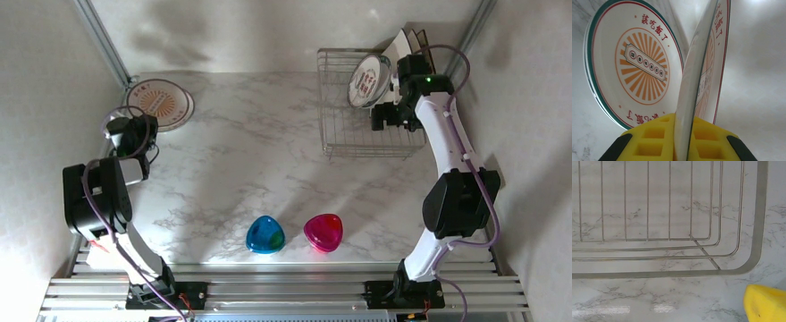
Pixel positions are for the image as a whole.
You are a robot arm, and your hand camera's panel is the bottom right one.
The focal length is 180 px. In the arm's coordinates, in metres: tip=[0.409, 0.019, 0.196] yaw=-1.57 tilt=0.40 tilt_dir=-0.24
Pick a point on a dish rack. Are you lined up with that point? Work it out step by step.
Dish rack: pixel (755, 226)
Spot straight below the gripper: (642, 241)
Offset right in the picture: about 0.109 m
Offset up in the picture: about 0.029 m
Picture right, in the arm's axes = (cos(yaw), sin(yaw)) = (cos(-1.57), sin(-1.57)) = (0.001, -1.000)
Picture up, in the arm's axes = (-sin(yaw), cos(yaw)) = (1.000, 0.001)
Move = offset right * picture right + offset up * picture up = 0.109 * (0.001, -1.000) + 0.029 * (1.000, 0.001) = (0.029, -0.109) m
Goal = tip + move = (0.409, 0.019) + (0.029, -0.109) = (0.438, -0.090) m
Length of the move = sqrt(0.029^2 + (-0.109)^2) = 0.113 m
Lined up (within 0.02 m)? 0.113 >= 0.02, so no
